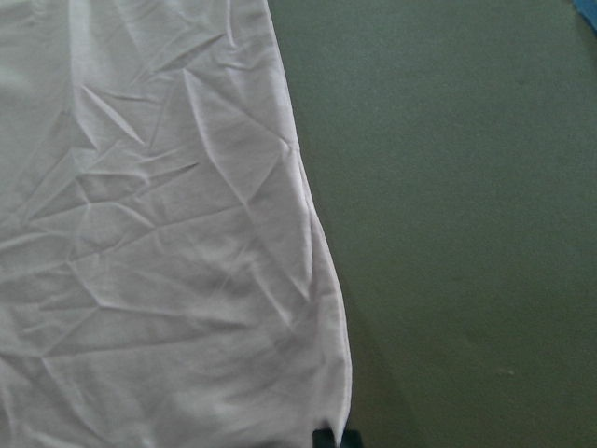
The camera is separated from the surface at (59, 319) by 19.1 cm.
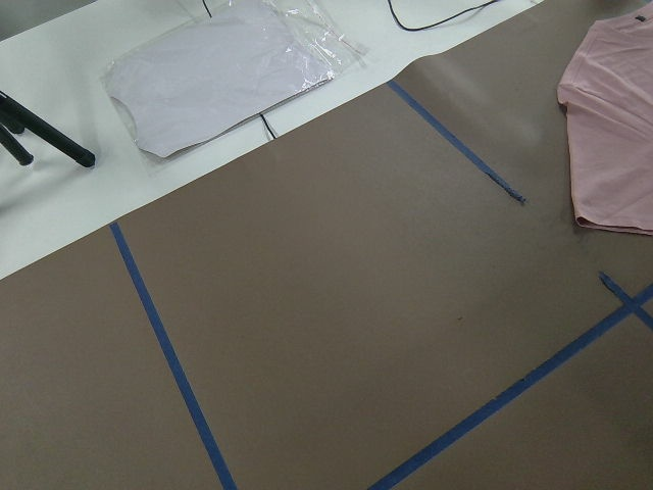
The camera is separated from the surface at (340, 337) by 46.6 cm.
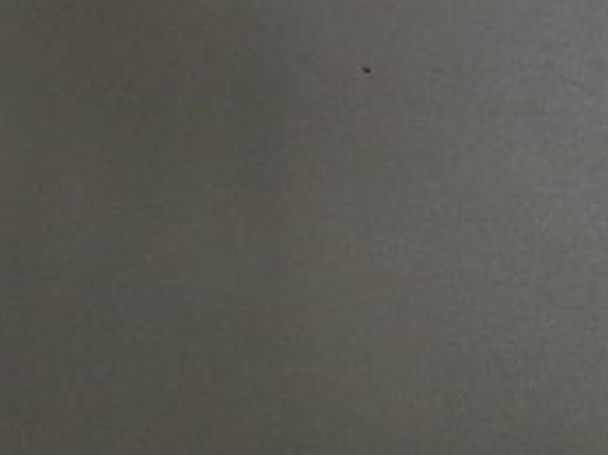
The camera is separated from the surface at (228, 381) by 29.1 cm.
